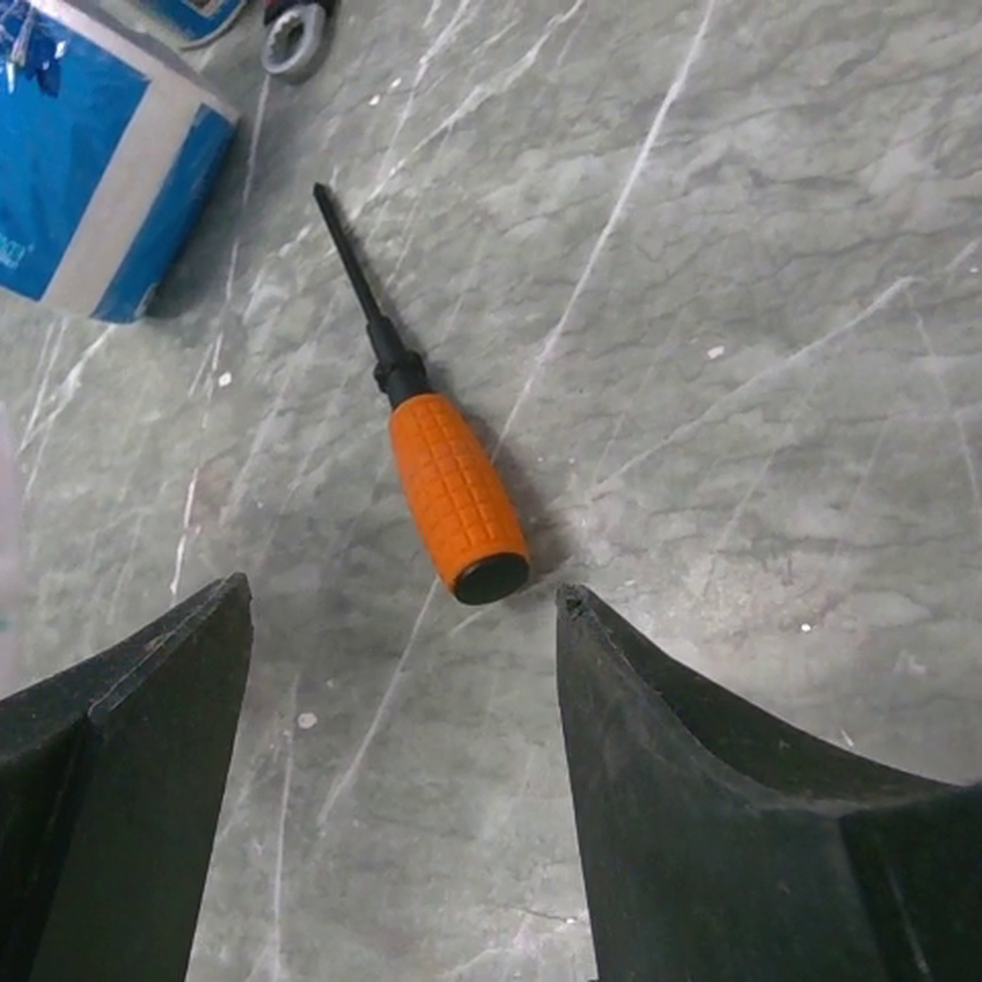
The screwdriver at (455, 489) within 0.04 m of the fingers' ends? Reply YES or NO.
NO
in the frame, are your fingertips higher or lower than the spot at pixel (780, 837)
higher
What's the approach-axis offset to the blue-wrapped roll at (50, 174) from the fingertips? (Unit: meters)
0.210 m
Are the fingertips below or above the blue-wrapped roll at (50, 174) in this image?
below
